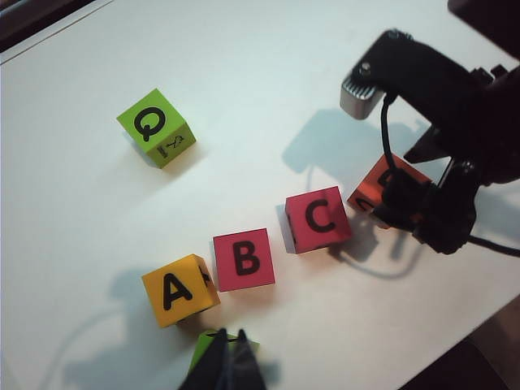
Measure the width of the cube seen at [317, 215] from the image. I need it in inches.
about 2.1 inches
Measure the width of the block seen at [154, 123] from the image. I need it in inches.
about 2.7 inches
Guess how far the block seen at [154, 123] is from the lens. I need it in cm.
about 37.2 centimeters
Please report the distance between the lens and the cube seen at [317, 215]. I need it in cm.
about 34.3 centimeters
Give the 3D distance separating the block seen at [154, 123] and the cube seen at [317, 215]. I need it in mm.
about 186 millimeters
